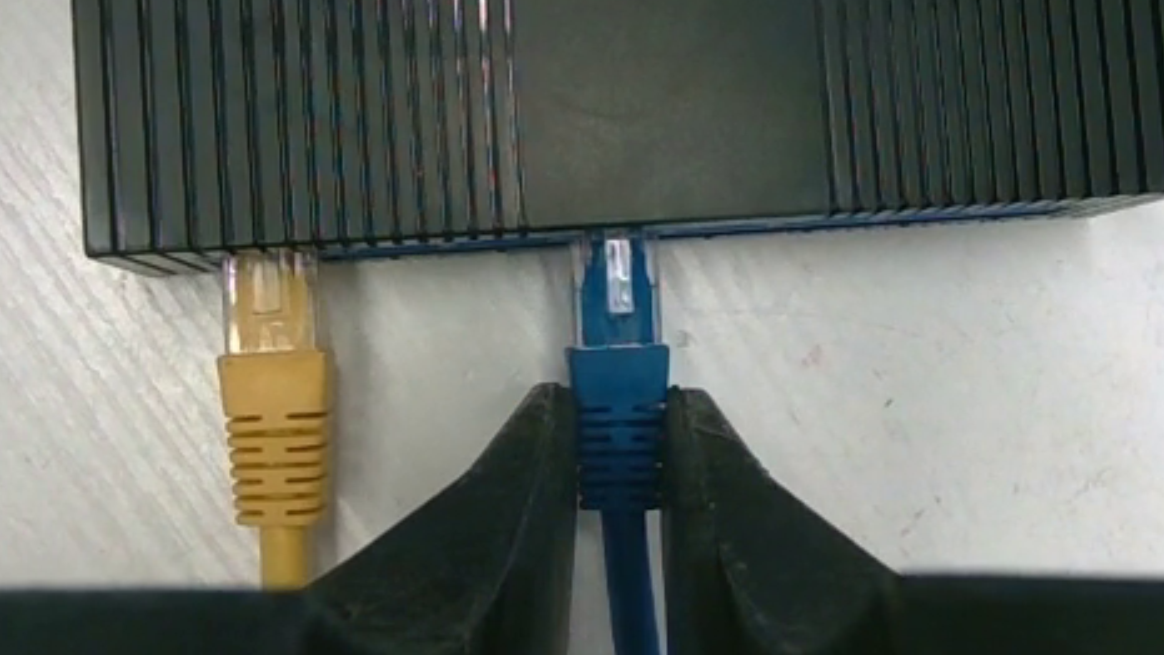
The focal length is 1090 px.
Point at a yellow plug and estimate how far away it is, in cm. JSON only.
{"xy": [276, 366], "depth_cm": 13.5}
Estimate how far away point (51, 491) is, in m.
0.14
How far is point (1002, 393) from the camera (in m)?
0.17
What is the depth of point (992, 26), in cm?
14.0
